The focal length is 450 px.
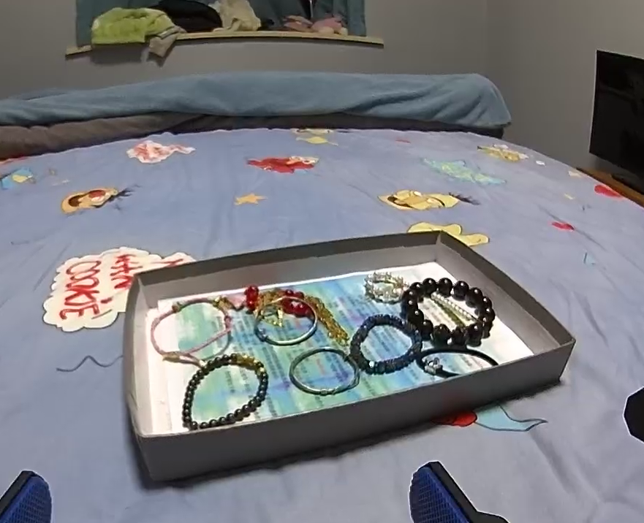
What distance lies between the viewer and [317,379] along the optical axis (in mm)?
291

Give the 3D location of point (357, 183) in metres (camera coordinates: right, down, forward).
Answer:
(0.060, -0.126, 0.721)

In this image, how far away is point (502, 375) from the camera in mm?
263

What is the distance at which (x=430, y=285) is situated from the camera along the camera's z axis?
39.4 cm

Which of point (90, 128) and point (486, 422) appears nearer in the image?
point (486, 422)

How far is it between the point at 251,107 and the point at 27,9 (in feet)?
5.27

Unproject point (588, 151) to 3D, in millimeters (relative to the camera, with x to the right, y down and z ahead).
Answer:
(1175, -524, 1683)

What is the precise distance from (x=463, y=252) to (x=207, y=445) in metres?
0.30

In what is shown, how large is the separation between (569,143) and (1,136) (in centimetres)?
215.6

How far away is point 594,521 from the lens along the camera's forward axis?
0.593ft

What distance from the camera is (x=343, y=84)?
48.36 inches

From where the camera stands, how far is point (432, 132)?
1.25m

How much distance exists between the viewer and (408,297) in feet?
1.24

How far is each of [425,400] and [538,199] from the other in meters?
0.61

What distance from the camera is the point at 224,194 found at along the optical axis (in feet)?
2.12

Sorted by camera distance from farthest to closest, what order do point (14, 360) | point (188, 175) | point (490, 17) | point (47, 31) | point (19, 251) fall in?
point (490, 17) > point (47, 31) > point (188, 175) > point (19, 251) > point (14, 360)

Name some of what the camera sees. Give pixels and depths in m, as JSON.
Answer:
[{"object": "tray", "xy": [376, 408], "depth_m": 0.233}]

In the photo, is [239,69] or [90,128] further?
[239,69]
